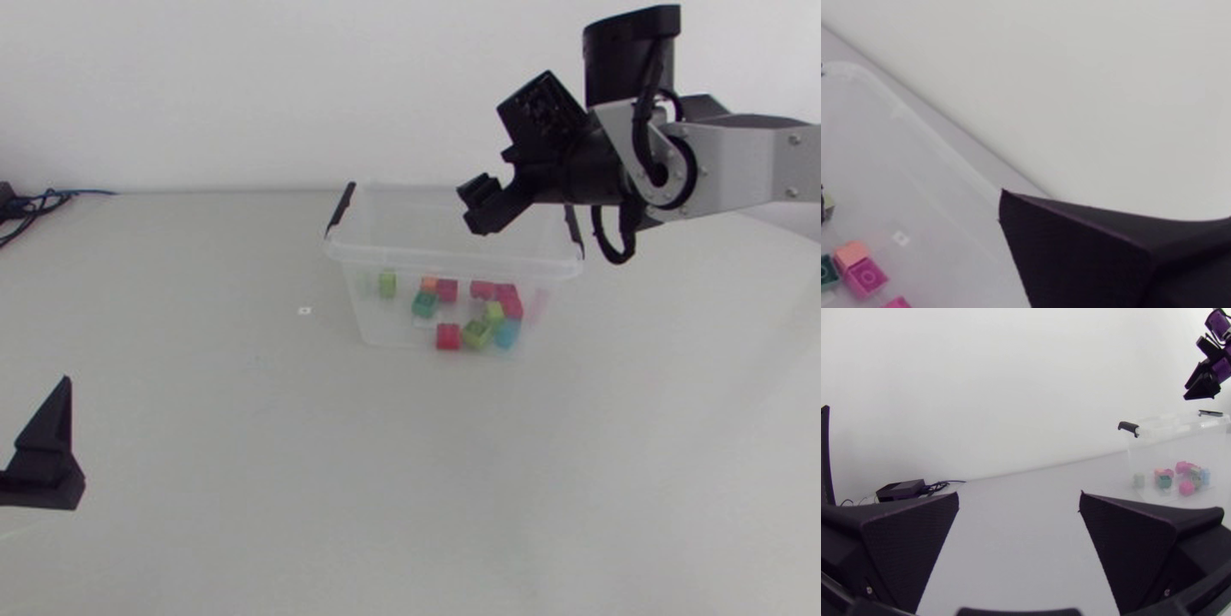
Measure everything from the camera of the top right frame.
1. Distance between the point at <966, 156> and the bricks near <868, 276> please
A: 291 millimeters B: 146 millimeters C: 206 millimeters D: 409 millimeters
A
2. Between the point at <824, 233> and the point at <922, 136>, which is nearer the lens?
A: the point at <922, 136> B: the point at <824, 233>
A
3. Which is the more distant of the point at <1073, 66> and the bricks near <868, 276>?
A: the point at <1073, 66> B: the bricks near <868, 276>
A
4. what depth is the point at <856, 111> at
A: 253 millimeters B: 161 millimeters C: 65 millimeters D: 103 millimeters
A
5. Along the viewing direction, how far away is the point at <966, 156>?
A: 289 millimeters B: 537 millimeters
B
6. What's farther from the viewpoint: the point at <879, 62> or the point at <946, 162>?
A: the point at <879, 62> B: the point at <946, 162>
A
